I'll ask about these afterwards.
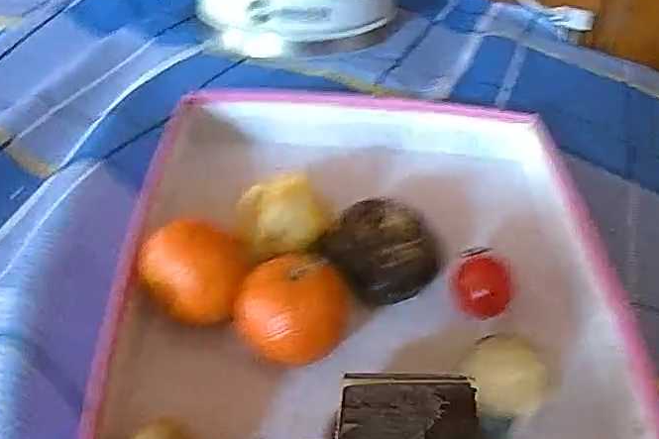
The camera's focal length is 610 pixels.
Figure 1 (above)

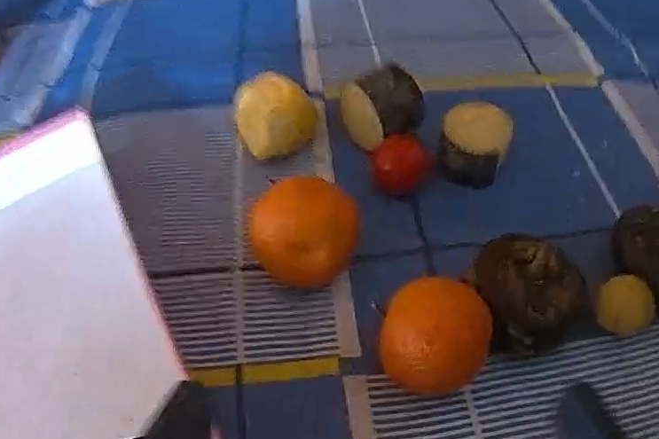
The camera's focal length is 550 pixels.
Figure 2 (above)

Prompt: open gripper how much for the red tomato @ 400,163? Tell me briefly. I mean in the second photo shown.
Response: The red tomato @ 400,163 has a width of 2.9 cm.

